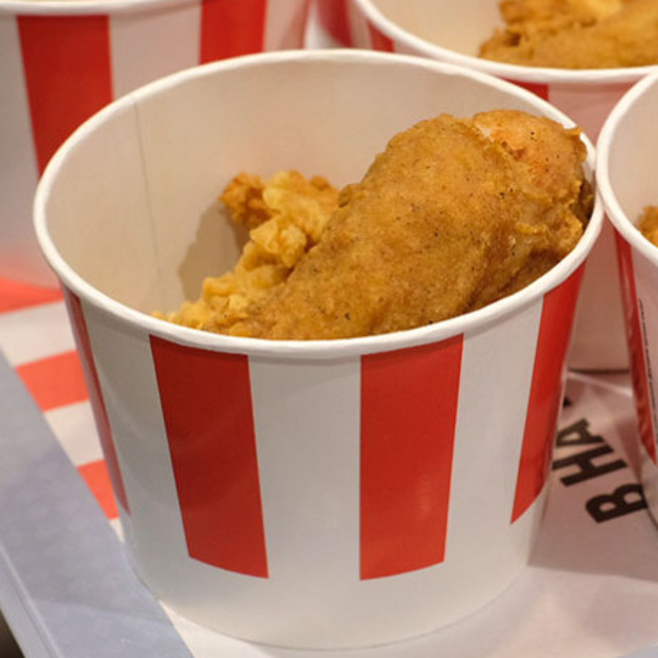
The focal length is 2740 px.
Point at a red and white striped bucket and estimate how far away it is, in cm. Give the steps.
Location: (300, 421)
Edge pixels: (165, 81), (417, 632)
Size in the image = sqrt((417 - 165)**2 + (632 - 81)**2) = 606 px
Real size ~ 14.9 cm
Depth = focal length * real size / size in the image = 2740 * 14.9 / 606 = 67.4 cm
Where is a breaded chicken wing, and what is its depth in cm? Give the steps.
Location: (431, 232)
Edge pixels: (209, 329), (584, 148)
Size in the image = sqrt((584 - 209)**2 + (329 - 148)**2) = 416 px
Real size ~ 10.1 cm
Depth = focal length * real size / size in the image = 2740 * 10.1 / 416 = 66.5 cm
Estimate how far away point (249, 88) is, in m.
0.73
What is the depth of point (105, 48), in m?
0.77
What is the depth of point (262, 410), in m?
0.64
